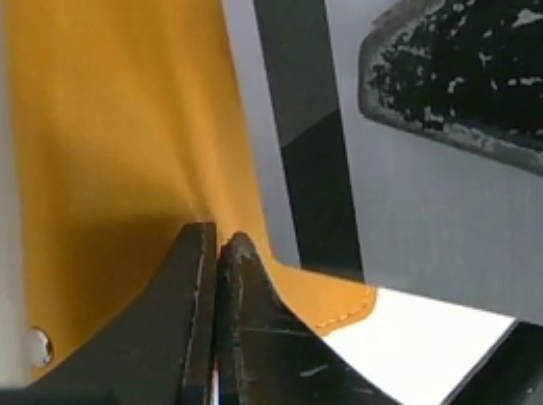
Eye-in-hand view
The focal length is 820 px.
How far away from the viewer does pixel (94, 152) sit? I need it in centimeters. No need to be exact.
13
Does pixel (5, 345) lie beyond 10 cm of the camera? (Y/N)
Y.
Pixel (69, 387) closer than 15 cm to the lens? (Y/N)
Y.
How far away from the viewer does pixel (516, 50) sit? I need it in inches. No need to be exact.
4
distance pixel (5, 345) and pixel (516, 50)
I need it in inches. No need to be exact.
4
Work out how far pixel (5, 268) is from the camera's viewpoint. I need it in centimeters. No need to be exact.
14
